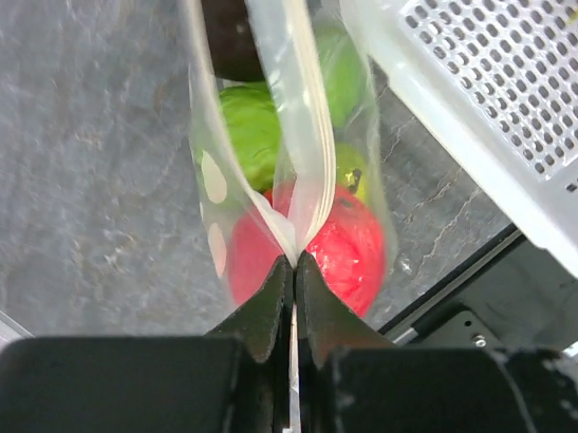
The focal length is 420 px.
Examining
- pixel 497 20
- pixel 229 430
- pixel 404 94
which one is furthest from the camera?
pixel 497 20

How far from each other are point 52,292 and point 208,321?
6.10 inches

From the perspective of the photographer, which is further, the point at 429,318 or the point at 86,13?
the point at 429,318

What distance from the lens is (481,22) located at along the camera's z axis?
0.302m

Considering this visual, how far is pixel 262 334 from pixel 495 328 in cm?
37.1

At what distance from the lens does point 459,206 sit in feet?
1.158

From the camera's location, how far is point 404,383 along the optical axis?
0.032 meters

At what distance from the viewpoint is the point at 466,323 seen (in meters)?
0.376

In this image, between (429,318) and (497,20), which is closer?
(497,20)

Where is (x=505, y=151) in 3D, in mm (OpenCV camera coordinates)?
(175, -53, 327)

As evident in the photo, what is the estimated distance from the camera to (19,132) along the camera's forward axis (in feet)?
1.183

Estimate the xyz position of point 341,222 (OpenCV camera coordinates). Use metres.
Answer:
(0.024, 0.003, 0.186)

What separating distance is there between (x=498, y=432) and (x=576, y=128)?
0.371 m

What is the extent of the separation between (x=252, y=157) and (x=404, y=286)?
195 millimetres

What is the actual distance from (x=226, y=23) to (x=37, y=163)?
0.699 ft

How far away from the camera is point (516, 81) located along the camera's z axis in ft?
1.025

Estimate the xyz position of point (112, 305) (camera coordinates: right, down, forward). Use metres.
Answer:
(-0.172, 0.087, 0.407)

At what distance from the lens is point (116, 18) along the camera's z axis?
32.6 centimetres

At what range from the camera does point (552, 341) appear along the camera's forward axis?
0.383m

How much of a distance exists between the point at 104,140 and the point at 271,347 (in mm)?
336

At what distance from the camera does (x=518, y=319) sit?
1.244 ft

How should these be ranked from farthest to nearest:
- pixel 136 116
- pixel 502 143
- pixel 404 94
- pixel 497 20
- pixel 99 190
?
pixel 99 190, pixel 136 116, pixel 502 143, pixel 497 20, pixel 404 94

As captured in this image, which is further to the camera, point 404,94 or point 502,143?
point 502,143
